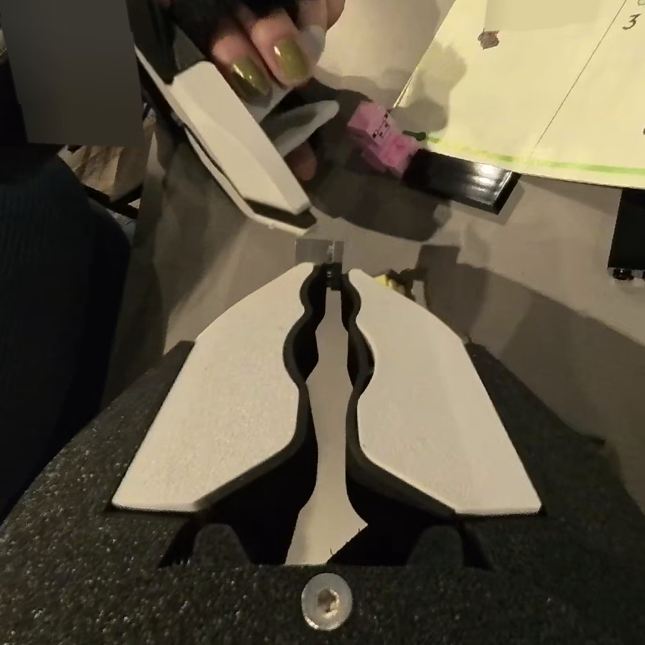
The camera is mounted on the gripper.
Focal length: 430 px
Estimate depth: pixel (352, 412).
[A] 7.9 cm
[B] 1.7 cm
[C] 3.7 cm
A
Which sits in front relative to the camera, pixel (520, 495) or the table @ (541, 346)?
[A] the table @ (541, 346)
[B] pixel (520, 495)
B
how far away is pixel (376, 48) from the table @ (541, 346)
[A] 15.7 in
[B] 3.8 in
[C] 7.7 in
C
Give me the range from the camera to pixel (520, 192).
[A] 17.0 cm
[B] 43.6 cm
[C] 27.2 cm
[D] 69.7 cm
A
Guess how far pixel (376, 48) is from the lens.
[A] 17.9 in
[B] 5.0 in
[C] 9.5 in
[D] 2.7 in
C
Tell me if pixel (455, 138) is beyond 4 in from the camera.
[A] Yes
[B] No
A
